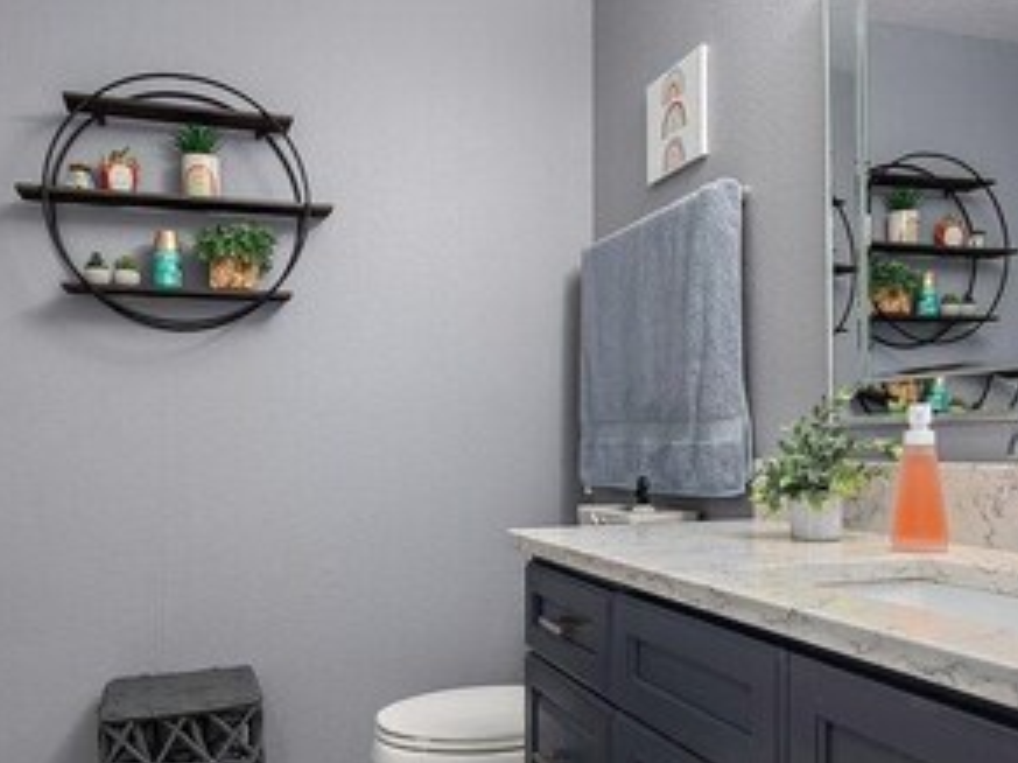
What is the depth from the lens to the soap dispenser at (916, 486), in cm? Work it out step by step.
Opposite edges: (920, 402), (919, 551)
Real span across the line of sight ≈ 22.3 cm
Span in pixels = √((920 − 919)² + (551 − 402)²) = 149 px
Focal length ≈ 880 px
Distance from the camera = focal length × real span / span in pixels = 880 × 22.3 / 149 = 131.7 cm
